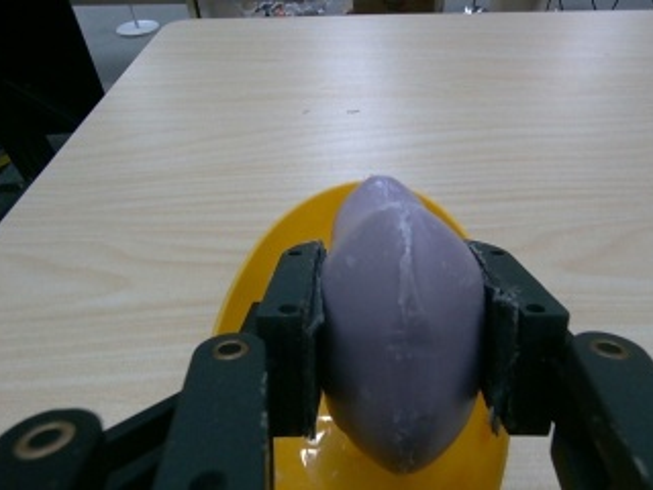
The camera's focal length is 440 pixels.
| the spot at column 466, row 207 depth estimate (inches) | 9 |
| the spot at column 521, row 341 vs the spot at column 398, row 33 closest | spot at column 521, row 341 |
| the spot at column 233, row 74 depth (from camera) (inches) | 15 |
